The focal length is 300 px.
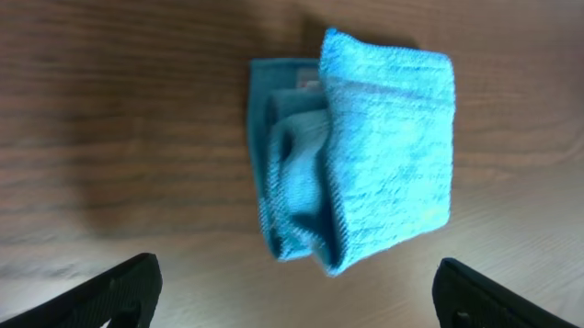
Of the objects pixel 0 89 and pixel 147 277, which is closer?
pixel 147 277

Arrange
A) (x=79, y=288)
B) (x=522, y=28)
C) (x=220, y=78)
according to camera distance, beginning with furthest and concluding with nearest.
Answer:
(x=522, y=28), (x=220, y=78), (x=79, y=288)

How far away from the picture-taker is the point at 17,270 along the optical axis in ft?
0.435

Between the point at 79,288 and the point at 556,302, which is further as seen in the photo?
the point at 556,302

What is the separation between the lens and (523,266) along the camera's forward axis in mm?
328

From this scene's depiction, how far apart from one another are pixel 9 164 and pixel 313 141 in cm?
13.7

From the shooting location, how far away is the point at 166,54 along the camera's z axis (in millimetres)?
160

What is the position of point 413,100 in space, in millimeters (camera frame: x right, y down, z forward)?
(76, -40, 186)

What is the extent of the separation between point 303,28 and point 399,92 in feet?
0.250

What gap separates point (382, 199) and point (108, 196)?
0.485ft

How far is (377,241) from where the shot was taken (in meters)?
0.178

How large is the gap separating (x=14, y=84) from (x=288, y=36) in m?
0.143

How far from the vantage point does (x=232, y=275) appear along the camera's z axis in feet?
0.580

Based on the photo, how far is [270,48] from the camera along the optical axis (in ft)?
0.614

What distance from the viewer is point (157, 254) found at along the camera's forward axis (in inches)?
6.24

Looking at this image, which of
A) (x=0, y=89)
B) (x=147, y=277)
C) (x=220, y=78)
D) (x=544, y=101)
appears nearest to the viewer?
(x=147, y=277)

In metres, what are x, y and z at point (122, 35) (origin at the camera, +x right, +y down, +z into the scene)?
(-0.085, -0.065, 0.150)

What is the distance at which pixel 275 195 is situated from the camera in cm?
16.0

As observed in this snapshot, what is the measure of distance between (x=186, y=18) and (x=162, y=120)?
0.191ft

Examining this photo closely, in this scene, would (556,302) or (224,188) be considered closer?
(224,188)

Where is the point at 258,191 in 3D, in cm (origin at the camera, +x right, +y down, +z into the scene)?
(-2.0, 1.7, 18.3)

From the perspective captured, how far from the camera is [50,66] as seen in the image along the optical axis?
137mm

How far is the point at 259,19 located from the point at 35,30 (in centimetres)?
11.1
